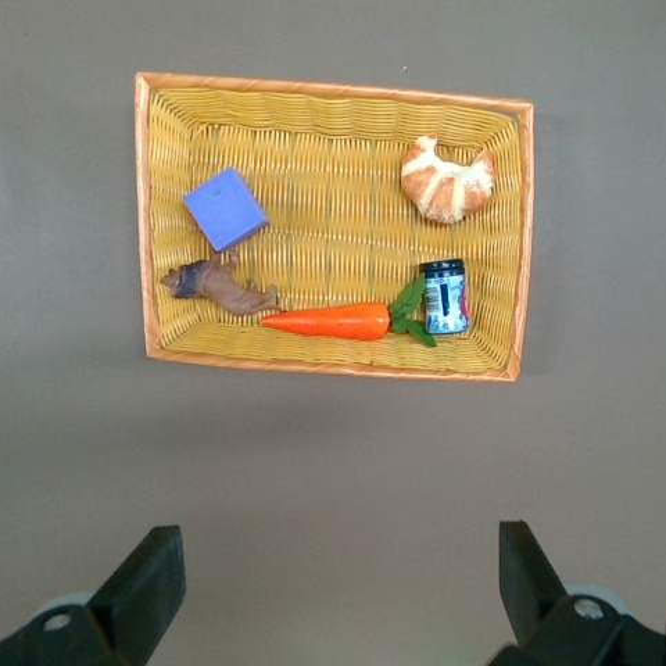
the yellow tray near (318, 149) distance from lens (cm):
59
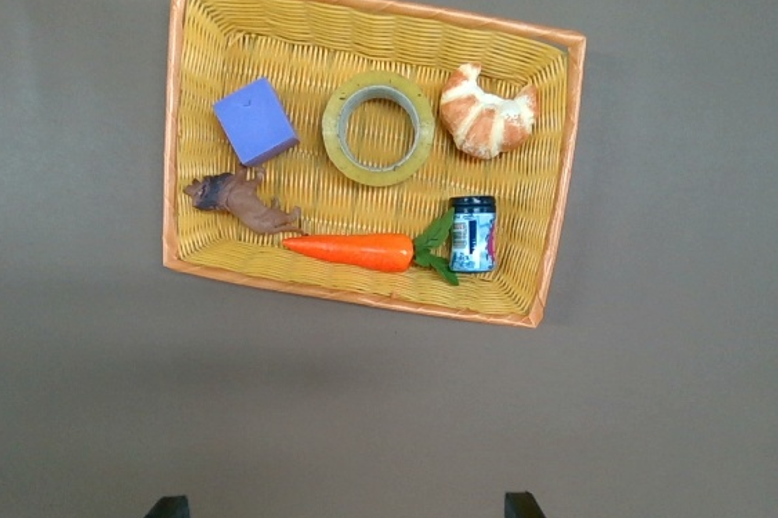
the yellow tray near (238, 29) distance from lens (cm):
55
